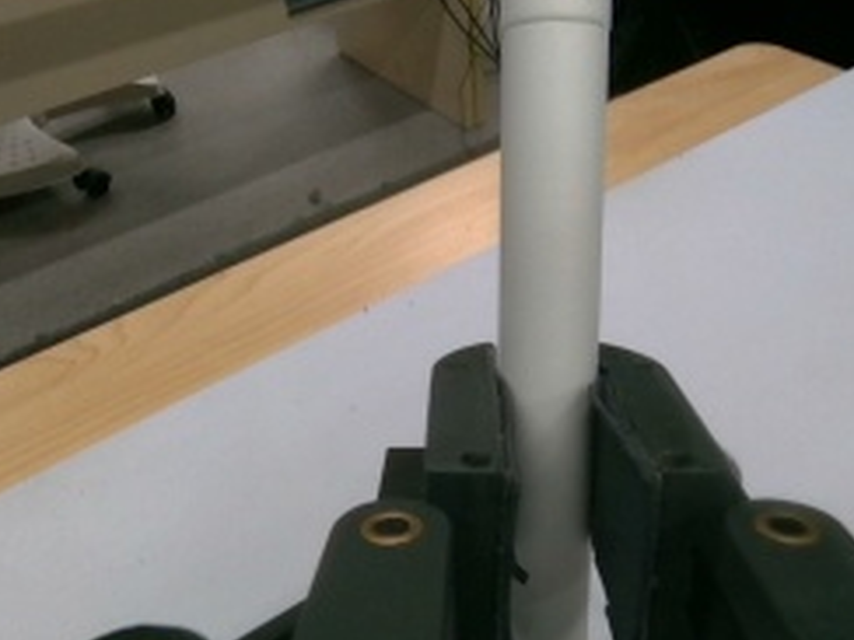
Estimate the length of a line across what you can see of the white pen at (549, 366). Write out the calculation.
Real span ≈ 1.2 cm
Edges: (498, 366), (596, 367)
Span in pixels = √((596 − 498)² + (367 − 366)²) = 98 px
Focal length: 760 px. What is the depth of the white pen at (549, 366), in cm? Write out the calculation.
Distance = focal length × real span ÷ span in pixels = 760 × 1.2 ÷ 98 = 9.3 cm
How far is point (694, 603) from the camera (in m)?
0.078
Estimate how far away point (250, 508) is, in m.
0.267
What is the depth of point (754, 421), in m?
0.282
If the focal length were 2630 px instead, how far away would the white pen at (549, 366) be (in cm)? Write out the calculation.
Distance = focal length × real span ÷ span in pixels = 2630 × 1.2 ÷ 98 = 32.2 cm
